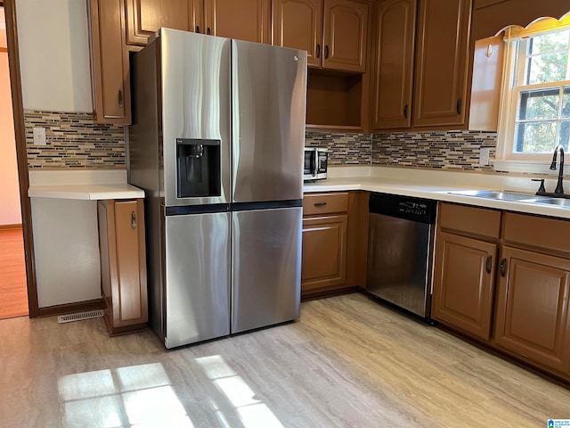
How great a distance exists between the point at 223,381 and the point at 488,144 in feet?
7.63

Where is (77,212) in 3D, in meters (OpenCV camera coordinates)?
(-1.39, -0.01, 2.87)

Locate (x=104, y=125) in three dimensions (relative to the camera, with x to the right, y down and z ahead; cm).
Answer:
(-120, -59, 285)

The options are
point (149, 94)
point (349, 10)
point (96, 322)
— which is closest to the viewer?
point (149, 94)

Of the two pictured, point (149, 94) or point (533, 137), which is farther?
point (533, 137)

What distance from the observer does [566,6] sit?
221 cm

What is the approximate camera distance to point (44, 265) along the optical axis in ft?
9.25

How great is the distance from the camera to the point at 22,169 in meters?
2.67

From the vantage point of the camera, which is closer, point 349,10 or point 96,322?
point 96,322

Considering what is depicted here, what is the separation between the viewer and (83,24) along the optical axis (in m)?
2.73

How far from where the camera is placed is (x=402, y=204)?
111 inches

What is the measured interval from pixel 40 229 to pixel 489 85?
3086mm

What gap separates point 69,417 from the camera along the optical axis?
1799 mm

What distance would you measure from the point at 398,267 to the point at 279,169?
107cm

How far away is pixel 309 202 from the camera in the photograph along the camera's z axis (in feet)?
9.78

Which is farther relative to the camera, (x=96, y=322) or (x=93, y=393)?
(x=96, y=322)

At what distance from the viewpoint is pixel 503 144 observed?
2920 mm

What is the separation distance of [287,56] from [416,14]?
1201mm

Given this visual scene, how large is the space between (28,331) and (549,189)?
329cm

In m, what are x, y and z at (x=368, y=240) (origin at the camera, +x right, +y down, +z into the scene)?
(0.61, 0.19, 3.16)

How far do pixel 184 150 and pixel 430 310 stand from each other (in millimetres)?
1804

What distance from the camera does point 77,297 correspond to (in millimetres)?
2930

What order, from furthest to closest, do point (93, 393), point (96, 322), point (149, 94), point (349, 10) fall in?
point (349, 10) → point (96, 322) → point (149, 94) → point (93, 393)
